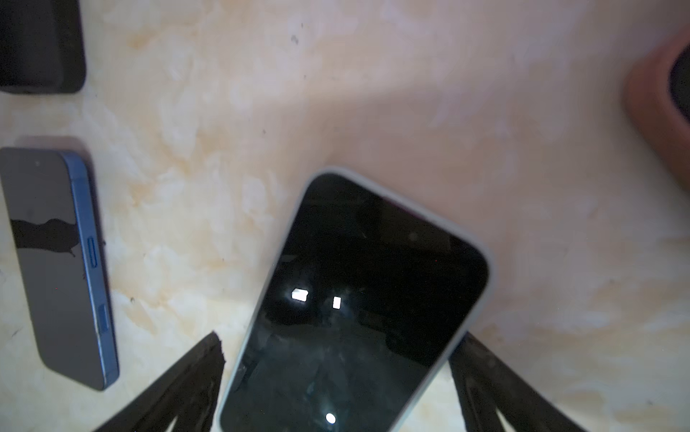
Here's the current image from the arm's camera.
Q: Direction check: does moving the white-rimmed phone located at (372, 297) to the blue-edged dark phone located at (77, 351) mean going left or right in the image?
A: Left.
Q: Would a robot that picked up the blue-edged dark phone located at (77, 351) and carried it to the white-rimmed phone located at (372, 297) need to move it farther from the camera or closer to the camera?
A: Closer.
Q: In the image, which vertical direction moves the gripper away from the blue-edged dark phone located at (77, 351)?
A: Up.
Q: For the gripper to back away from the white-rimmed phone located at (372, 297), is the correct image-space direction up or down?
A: Down.
